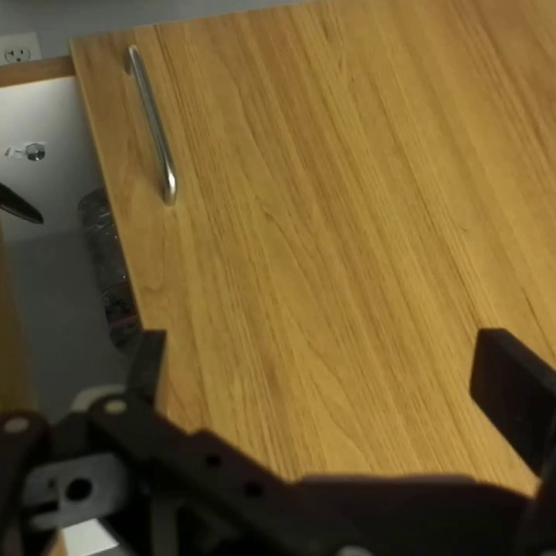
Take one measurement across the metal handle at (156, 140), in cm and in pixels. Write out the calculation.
Real span ~ 10.5 cm
Endpoints: (130, 46), (174, 202)
Span in the image = sqrt((174 - 130)**2 + (202 - 46)**2) = 162 px
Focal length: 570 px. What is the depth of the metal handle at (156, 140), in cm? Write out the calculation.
Depth = focal length * real span / span in the image = 570 * 10.5 / 162 = 36.9 cm
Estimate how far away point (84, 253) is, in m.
0.644
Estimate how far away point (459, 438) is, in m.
0.336
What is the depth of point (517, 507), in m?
0.089
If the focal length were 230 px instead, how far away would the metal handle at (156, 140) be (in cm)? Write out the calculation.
Depth = focal length * real span / span in the image = 230 * 10.5 / 162 = 14.9 cm
